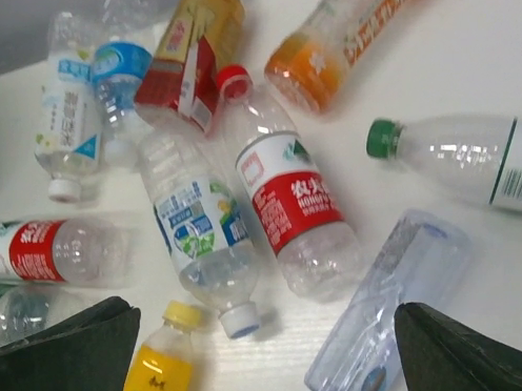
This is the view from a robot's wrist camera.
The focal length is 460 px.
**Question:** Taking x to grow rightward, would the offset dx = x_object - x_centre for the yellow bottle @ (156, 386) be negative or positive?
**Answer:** Negative

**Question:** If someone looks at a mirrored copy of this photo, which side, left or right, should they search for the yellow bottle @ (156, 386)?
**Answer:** Right

